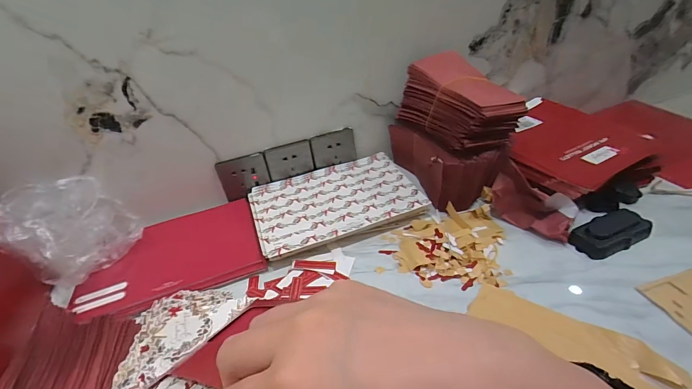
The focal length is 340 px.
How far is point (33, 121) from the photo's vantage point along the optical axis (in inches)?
18.72

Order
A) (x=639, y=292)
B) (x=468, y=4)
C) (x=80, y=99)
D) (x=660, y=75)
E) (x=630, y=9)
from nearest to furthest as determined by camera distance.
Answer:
(x=639, y=292)
(x=80, y=99)
(x=468, y=4)
(x=630, y=9)
(x=660, y=75)

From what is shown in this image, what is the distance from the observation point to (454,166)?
0.503m

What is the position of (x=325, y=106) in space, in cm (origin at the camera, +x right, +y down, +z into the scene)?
(-3.7, -15.9, 60.9)

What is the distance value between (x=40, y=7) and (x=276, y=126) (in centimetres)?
33.3

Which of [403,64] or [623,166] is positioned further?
[403,64]

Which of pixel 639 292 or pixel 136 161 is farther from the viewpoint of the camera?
pixel 136 161

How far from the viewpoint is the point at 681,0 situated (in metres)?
0.726

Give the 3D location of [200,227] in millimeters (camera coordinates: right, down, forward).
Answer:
(-260, 59, 602)

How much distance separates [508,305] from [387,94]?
0.412 m

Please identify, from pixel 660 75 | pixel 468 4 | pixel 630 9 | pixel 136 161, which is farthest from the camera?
pixel 660 75

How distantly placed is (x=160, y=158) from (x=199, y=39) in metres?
0.197

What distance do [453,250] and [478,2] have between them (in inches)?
17.70

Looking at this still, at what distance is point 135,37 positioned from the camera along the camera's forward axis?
0.463m

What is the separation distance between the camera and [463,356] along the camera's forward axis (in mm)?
145

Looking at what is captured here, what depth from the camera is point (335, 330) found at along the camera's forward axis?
14.5 centimetres

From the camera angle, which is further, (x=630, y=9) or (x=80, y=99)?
(x=630, y=9)

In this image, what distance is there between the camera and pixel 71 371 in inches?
14.07

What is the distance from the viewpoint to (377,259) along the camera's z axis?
0.490 meters

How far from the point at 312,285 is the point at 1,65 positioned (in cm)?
49.7

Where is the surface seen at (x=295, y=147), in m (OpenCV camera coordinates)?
(-0.094, -0.086, 0.623)

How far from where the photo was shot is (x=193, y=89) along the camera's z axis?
20.87 inches

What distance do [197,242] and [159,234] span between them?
6.3 centimetres
